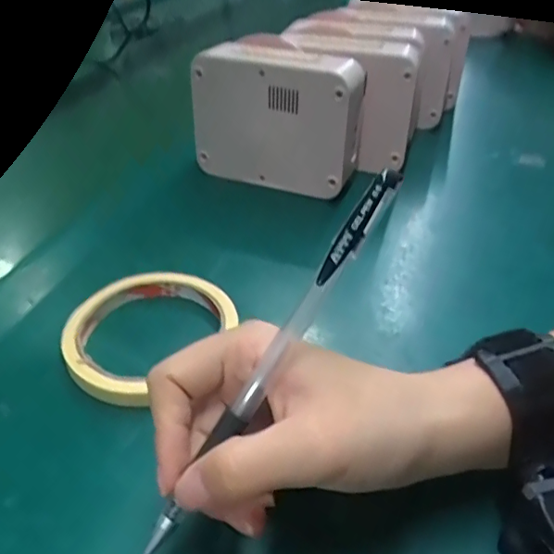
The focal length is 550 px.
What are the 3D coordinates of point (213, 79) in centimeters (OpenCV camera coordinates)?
(-4.8, -15.0, 41.7)

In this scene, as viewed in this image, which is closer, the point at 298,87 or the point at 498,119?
the point at 298,87

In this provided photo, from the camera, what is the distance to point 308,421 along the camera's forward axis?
178 mm

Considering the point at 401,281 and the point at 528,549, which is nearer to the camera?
the point at 528,549

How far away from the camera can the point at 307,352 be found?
201 mm

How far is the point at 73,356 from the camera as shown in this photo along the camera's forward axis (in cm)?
28.0

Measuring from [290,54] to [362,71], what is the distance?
56 millimetres

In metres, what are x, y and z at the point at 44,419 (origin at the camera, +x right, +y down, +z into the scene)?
(-0.111, 0.068, 0.262)

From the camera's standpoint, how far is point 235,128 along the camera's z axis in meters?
0.43

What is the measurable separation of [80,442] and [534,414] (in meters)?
0.19

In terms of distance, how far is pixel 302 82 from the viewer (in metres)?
0.39

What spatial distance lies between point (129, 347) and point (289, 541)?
0.14 meters

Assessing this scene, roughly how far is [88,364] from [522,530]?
203 millimetres

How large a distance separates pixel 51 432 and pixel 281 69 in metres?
0.28

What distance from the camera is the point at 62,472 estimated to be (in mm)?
241

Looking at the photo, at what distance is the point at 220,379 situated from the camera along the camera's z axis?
200 mm

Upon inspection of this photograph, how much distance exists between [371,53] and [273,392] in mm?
300

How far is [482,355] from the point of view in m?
0.22

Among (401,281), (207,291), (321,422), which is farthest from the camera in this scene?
(401,281)

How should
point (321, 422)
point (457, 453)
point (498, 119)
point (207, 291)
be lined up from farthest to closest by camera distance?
point (498, 119), point (207, 291), point (457, 453), point (321, 422)

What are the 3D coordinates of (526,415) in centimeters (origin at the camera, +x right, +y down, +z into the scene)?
(9.4, 5.2, 20.8)

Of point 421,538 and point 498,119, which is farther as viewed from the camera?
point 498,119

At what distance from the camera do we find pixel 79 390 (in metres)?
0.27
